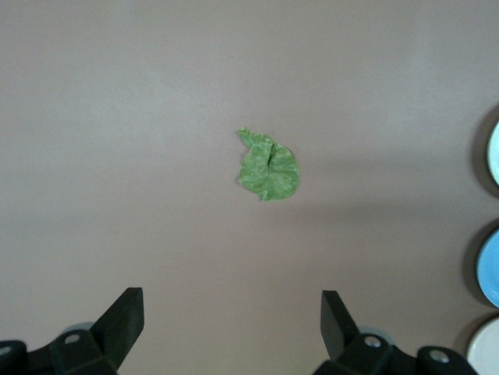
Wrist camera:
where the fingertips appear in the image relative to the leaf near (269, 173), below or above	below
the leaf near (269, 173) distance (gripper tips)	40.0 cm
